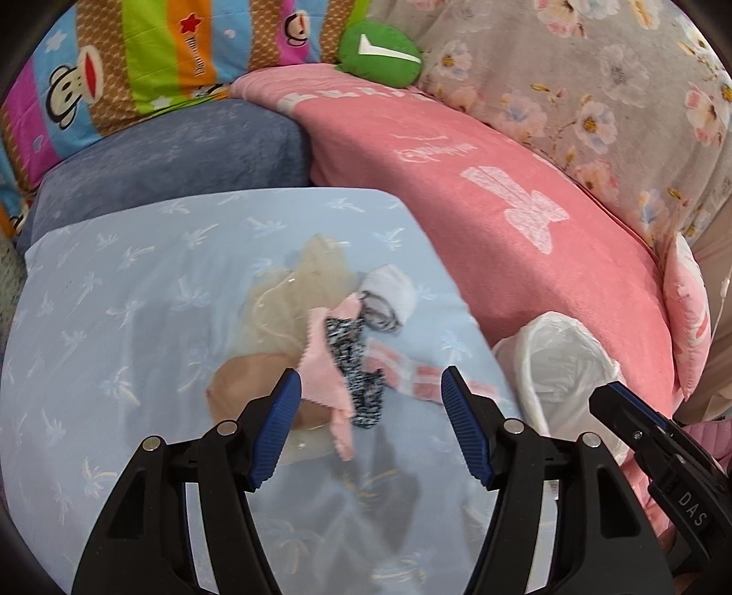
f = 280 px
I want to know how far the spot at pixel (581, 329) is from the camera. Give it in inches. Answer in JSON.
Answer:
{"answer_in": 13.4}
Depth estimate for the spot at pixel (291, 256), please. Give it in inches. Answer in JSON.
Answer:
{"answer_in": 12.2}
From this vantage point, how far off is the spot at pixel (394, 67) in inches? Answer in JSON.
Answer:
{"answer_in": 32.2}
The spot at pixel (425, 292): less than 8 inches from camera? Answer in JSON.
Answer:
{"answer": false}
